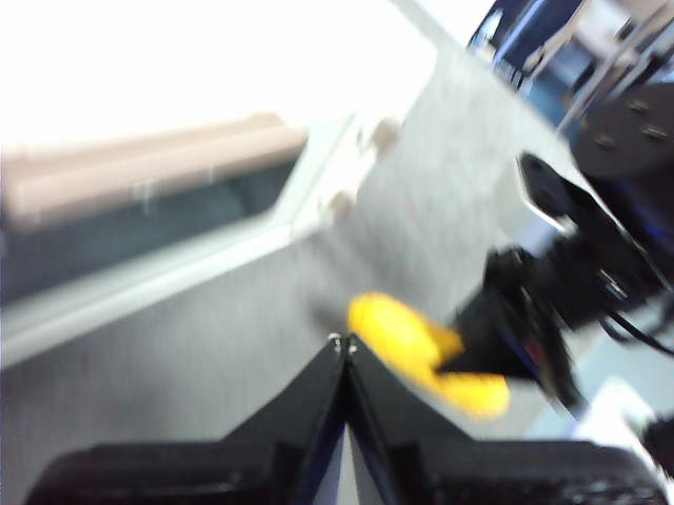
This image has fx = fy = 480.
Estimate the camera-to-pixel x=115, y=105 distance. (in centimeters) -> 18.9cm
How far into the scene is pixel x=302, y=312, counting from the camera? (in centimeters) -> 41.9cm
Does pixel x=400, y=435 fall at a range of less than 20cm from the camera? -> yes
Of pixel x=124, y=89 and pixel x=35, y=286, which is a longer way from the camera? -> pixel x=35, y=286
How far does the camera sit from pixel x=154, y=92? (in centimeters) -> 20.0cm
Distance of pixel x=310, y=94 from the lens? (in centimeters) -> 26.3cm
